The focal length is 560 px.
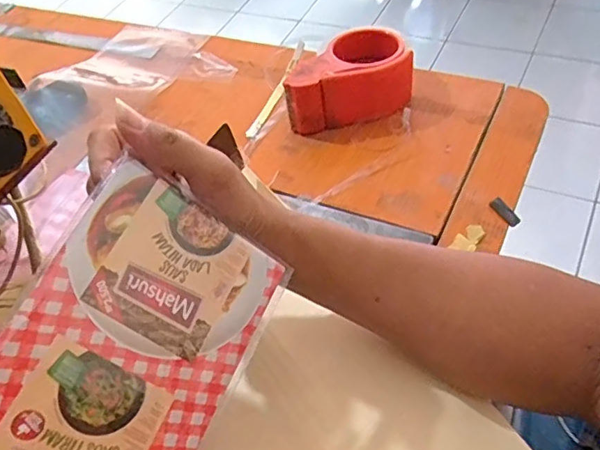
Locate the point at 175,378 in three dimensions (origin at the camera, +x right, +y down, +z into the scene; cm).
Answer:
(-7.1, 8.8, 31.9)

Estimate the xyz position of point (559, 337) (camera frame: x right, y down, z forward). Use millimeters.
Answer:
(167, 72, 357)

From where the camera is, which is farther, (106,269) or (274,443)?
(274,443)

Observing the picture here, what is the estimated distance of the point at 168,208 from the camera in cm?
33.3

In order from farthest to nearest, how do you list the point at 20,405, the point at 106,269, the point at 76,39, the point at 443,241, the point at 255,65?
the point at 76,39, the point at 255,65, the point at 443,241, the point at 106,269, the point at 20,405

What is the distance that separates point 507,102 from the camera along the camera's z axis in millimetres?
574

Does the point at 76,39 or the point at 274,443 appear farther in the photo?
the point at 76,39

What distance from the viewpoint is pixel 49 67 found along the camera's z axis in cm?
78.5

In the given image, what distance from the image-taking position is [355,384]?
40.7 cm

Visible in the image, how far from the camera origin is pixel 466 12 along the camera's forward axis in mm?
2373

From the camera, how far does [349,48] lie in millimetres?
601

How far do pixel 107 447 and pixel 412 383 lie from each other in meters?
0.214

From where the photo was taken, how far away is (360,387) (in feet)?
1.330

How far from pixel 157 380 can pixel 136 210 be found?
9.7 centimetres

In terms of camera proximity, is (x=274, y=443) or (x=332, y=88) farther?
(x=332, y=88)

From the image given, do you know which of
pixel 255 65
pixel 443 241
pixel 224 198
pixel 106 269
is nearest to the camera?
pixel 106 269

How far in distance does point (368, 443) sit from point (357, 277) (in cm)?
11.5

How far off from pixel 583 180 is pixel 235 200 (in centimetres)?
144.4

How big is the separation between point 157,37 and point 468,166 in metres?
0.493

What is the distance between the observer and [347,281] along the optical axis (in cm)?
38.3

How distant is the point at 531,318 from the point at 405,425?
0.114 meters

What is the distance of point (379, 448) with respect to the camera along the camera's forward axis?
0.381 meters

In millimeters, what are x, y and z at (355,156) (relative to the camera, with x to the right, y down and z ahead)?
(56, -69, 562)
